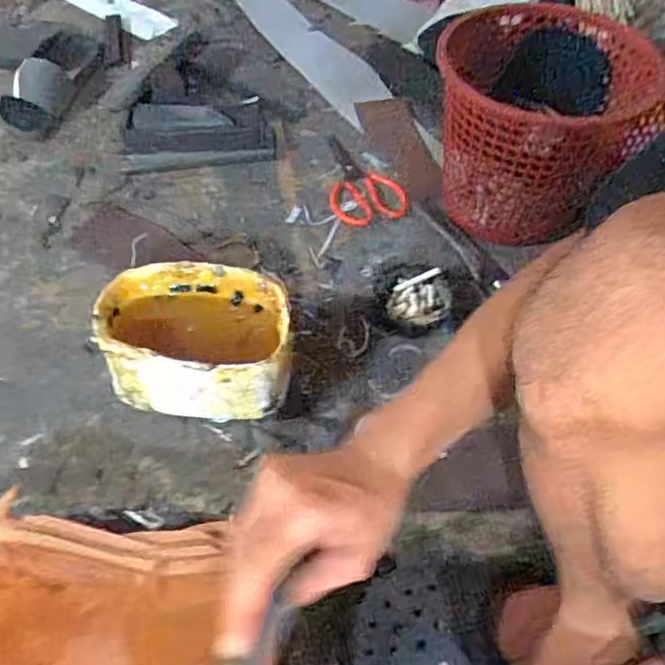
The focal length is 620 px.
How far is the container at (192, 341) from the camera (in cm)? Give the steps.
Edge pixels: (92, 339), (293, 339)
True span ~ 22.0 cm
Span in pixels = 293 - 92 = 201 px
Depth = focal length * true span / span in pixels = 620 * 22.0 / 201 = 67.9 cm
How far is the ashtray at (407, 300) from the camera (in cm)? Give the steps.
Edge pixels: (371, 300), (453, 300)
True span ~ 10.5 cm
Span in pixels = 453 - 371 = 82 px
Depth = focal length * true span / span in pixels = 620 * 10.5 / 82 = 79.4 cm
